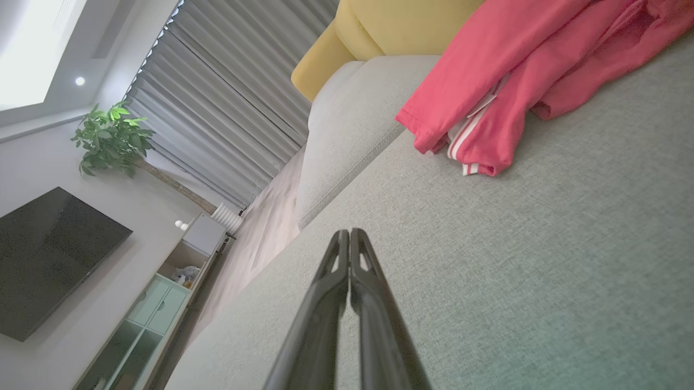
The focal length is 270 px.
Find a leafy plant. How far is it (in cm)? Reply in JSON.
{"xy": [110, 141], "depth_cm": 261.8}
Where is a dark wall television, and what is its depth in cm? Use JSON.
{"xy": [49, 260], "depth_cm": 183.3}
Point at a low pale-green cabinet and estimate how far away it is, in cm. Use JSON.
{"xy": [162, 303], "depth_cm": 203.1}
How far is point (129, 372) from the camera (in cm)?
168.8
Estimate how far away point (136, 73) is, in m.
3.061
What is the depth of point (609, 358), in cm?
10.5
